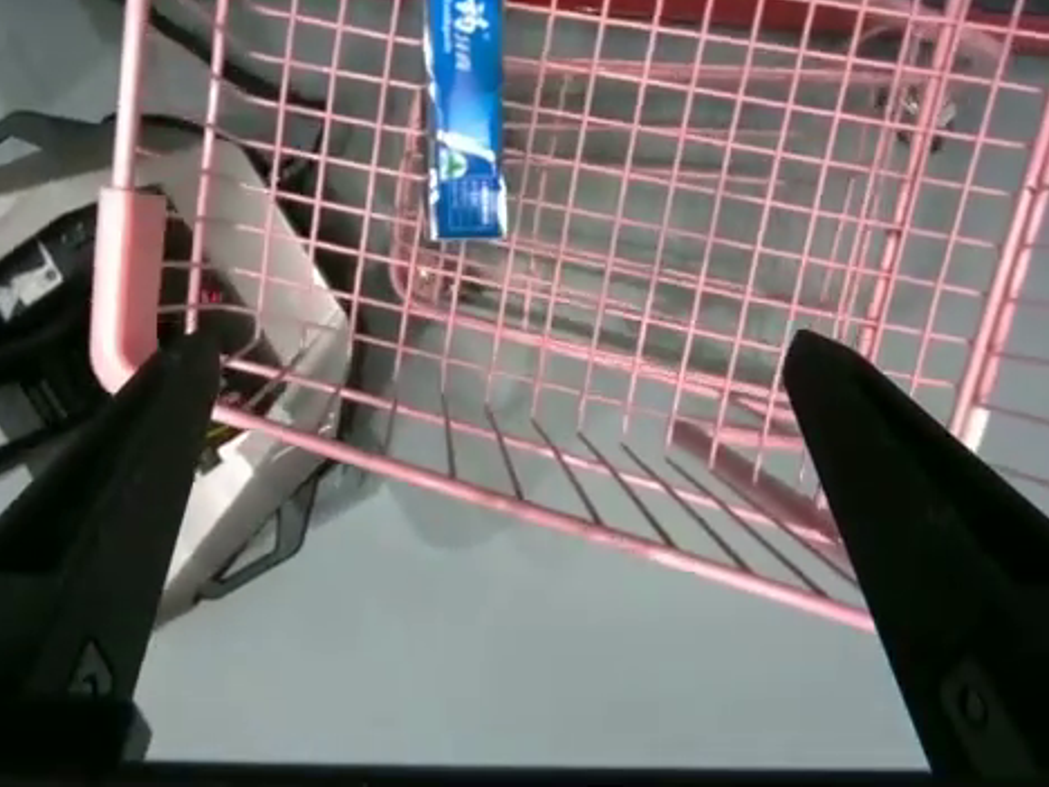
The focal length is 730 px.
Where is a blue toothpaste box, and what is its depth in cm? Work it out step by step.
Pixel: (462, 104)
Endpoints: (432, 111), (501, 110)
Size in the image = √((501 - 432)² + (111 - 110)²) = 69 px
Physical size ≈ 3.2 cm
Distance = focal length × physical size / size in the image = 730 × 3.2 / 69 = 33.9 cm
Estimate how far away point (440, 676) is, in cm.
101.5
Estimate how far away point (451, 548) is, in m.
0.973
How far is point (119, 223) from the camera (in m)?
0.276
